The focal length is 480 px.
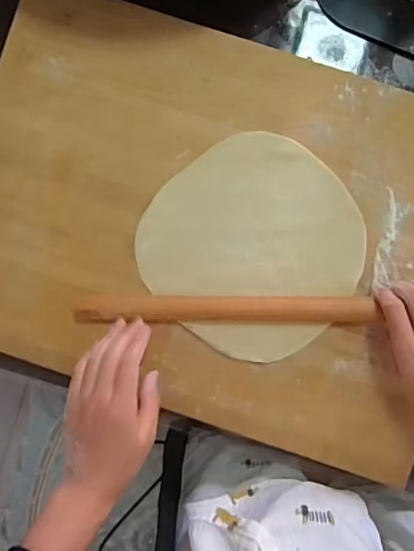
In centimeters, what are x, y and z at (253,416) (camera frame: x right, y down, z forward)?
(5.3, 15.1, 55.1)

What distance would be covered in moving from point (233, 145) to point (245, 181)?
0.134ft

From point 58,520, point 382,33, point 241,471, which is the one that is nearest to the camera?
point 58,520

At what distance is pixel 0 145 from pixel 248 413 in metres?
0.402

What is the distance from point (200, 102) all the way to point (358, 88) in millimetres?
172

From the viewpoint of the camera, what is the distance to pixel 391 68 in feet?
1.641

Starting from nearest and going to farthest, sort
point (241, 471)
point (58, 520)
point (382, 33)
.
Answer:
1. point (58, 520)
2. point (382, 33)
3. point (241, 471)

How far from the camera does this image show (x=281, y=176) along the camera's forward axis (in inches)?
19.38

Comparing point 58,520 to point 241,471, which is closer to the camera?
point 58,520

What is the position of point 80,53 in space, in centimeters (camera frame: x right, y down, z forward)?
(-13.9, -24.6, 50.2)

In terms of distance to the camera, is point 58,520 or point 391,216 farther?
point 391,216

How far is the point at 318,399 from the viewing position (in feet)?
1.773

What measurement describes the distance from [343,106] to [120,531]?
0.868 metres

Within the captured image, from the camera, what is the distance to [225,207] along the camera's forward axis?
0.513 m

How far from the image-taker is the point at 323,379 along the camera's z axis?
533 mm

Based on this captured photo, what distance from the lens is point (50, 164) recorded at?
1.715 feet

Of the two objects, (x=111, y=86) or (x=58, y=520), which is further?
(x=111, y=86)

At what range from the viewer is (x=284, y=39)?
0.506 m

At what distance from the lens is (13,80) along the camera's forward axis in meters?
0.510

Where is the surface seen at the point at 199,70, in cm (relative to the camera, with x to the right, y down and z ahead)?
(-0.8, -21.9, 48.4)

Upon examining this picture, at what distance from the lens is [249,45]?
18.81 inches

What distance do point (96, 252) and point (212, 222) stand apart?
13.0cm
